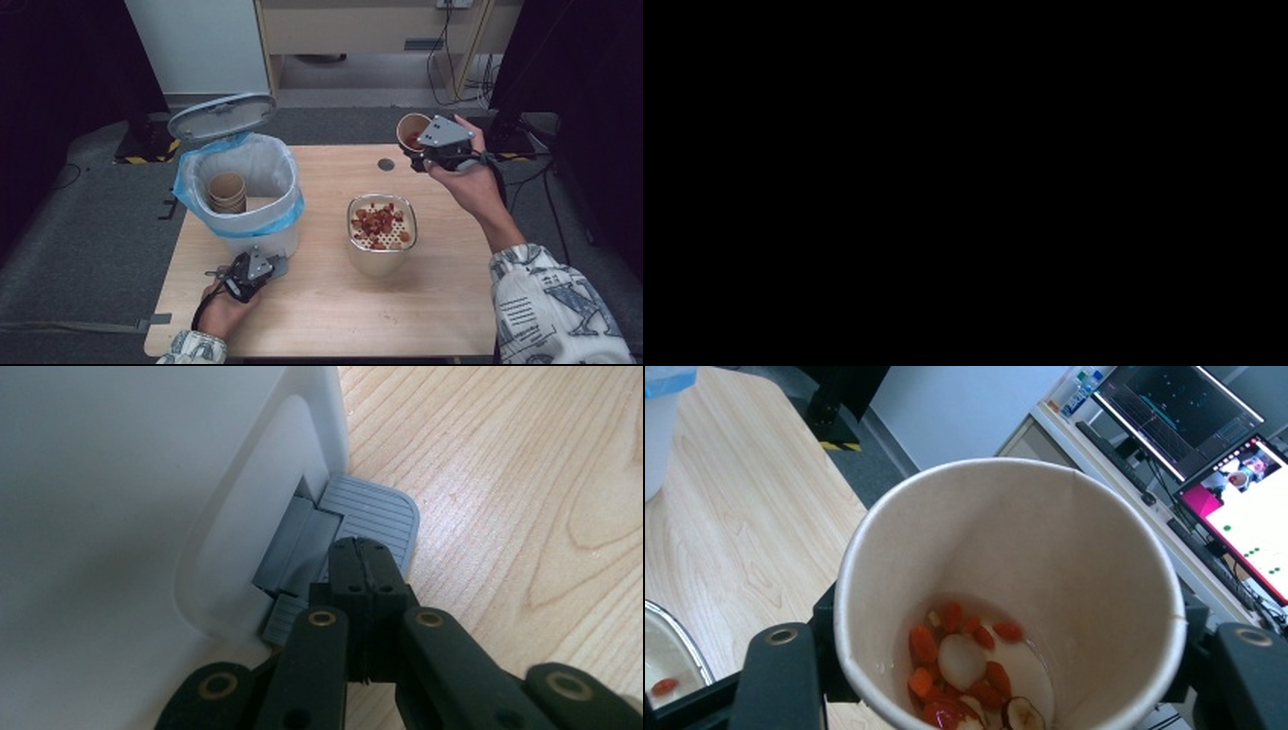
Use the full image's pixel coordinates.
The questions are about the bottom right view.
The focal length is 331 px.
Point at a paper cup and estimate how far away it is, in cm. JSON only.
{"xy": [1009, 594], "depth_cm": 13.4}
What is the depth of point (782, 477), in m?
0.449
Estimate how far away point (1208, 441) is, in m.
1.358
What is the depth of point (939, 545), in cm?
11.0
